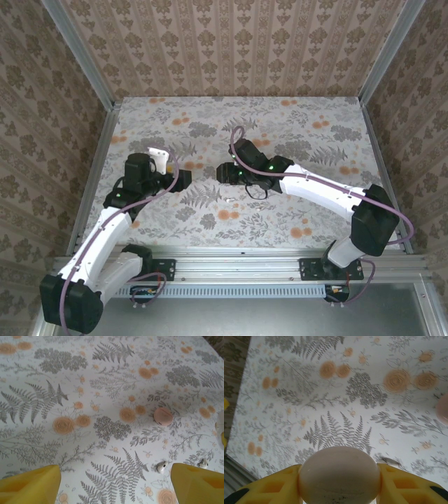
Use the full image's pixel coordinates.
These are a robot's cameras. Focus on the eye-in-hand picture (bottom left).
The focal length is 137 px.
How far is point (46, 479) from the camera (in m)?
0.077
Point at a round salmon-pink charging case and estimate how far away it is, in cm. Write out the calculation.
Pixel: (162, 416)
Endpoints: (153, 416), (173, 416)
Size in the image = 173 - 153 = 20 px
Actual size ≈ 4.9 cm
Distance = focal length × actual size / size in the image = 137 × 4.9 / 20 = 33.6 cm
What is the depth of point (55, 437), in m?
0.259
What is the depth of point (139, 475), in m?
0.272
